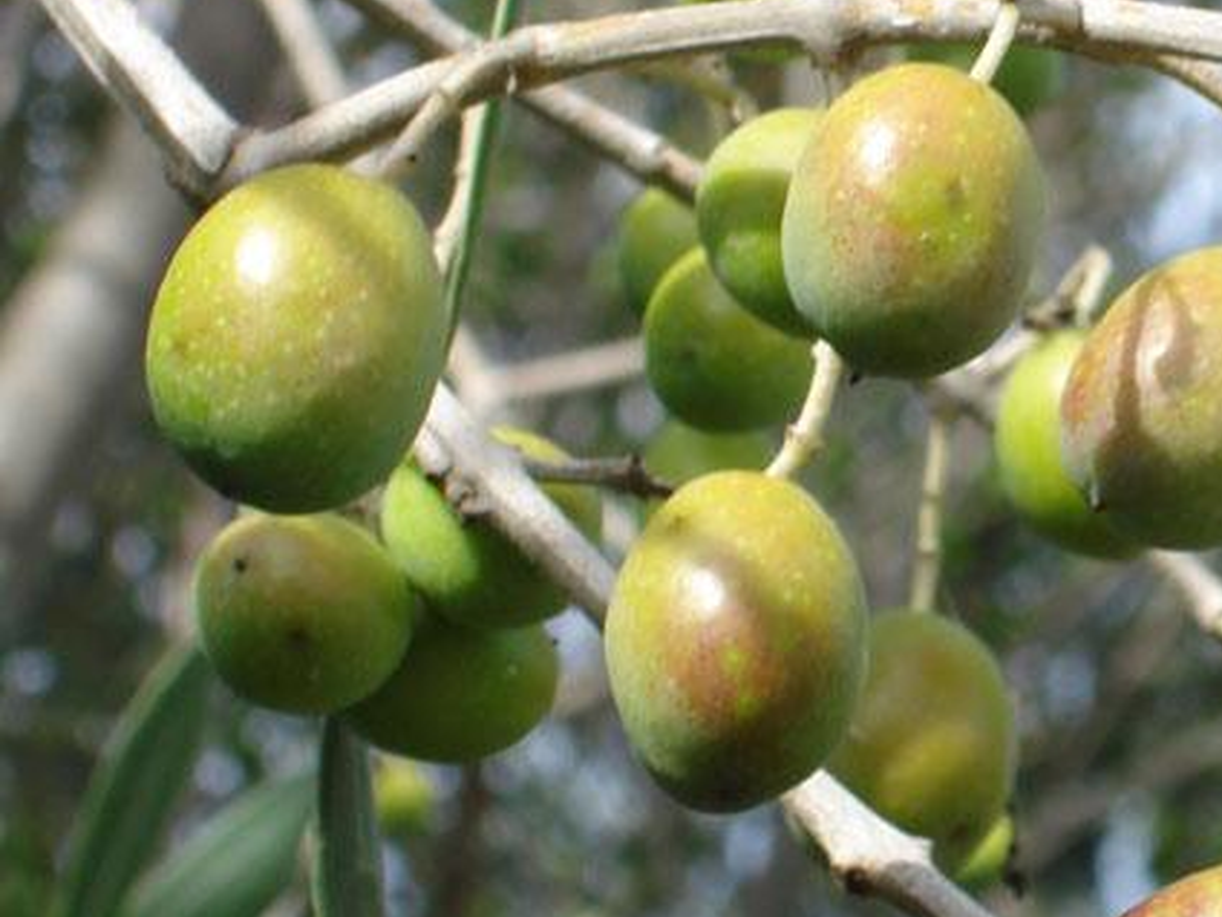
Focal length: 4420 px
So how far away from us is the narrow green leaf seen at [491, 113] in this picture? 280 millimeters
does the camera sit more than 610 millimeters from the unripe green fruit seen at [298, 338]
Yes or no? no
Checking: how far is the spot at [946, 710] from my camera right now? 288 millimeters
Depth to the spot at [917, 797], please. 287 millimeters
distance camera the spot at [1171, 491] 254 millimeters
